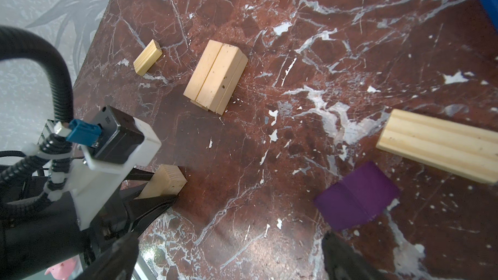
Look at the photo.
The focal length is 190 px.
- Would going 20 inches forward leave the gripper's fingertips short of the stray pale block at (151, 52)? Return a boolean.
= False
- If the stray pale block at (151, 52) is the reference, is the purple block at (354, 199) closer to the camera or farther away?
= closer
- To line the gripper up with the pale wood block at (168, 180) along the image's horizontal axis, should it move left or right?
= left
- If the purple block at (354, 199) were picked up and set down at the stray pale block at (151, 52), which way would it have moved across the image: left or right?
= left
- How does the pale wood block at (168, 180) compare with the purple block at (354, 199) in distance from the camera? Answer farther or closer.
= farther
